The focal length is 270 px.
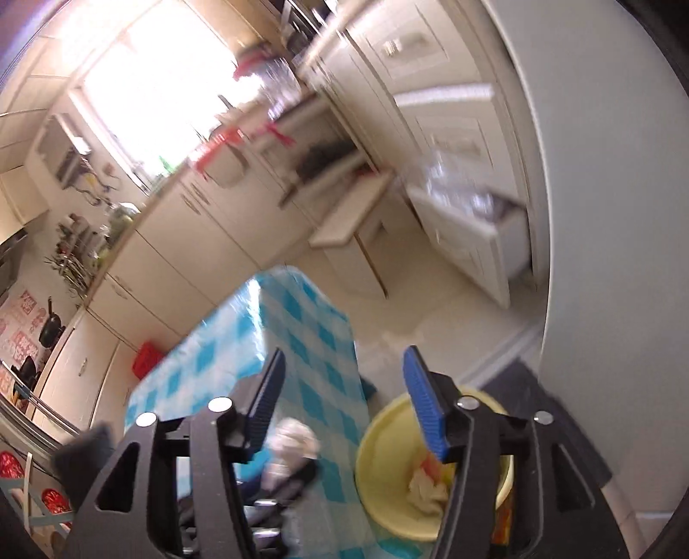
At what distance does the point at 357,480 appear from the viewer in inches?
11.13

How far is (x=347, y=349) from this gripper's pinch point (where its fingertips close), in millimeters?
477

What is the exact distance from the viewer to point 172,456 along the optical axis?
63 millimetres

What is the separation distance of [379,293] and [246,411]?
0.807 metres

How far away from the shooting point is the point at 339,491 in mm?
223

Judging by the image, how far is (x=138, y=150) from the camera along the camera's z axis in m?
1.253

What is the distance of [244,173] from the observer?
3.585 ft

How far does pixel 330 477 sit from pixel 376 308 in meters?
0.655

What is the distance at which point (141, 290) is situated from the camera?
1210 millimetres

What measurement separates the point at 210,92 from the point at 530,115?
5.846 ft

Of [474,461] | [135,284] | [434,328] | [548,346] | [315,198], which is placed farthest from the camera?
[135,284]

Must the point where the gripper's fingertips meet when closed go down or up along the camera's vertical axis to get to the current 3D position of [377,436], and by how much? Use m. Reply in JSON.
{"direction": "down", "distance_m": 0.181}

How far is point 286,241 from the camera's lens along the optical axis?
1.343 m

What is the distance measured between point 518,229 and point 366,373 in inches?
21.05

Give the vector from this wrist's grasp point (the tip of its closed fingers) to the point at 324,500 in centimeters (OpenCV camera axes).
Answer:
(-2.0, 15.8, 5.6)

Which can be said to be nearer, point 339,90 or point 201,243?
point 339,90

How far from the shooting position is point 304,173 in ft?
3.394

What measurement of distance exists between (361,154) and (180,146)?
4.205 ft

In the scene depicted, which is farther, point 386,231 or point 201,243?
point 201,243

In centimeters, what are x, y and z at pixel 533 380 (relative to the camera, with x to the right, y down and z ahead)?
(40.3, 19.7, 43.5)

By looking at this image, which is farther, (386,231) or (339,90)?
(386,231)

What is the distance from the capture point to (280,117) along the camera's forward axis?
0.810 m

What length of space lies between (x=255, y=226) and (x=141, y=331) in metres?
1.056

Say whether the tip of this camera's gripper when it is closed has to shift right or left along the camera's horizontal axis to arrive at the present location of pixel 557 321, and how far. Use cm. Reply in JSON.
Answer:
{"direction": "right", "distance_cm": 26.1}

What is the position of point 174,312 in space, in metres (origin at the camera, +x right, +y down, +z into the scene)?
(-1.022, 0.143, 1.352)

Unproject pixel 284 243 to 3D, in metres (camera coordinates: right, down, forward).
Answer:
(-0.312, -0.236, 1.352)

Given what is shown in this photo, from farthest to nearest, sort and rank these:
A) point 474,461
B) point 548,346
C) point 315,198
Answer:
point 315,198 → point 548,346 → point 474,461
